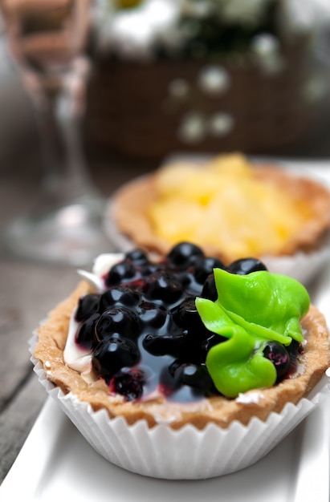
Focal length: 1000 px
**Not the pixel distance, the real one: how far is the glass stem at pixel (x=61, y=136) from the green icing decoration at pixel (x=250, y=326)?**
18.9 centimeters

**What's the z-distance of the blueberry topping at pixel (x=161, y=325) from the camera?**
25.0 centimeters

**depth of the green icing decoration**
24.4 centimeters

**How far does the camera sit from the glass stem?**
40.9 centimeters

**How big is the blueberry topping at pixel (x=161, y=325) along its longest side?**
5.5 centimeters

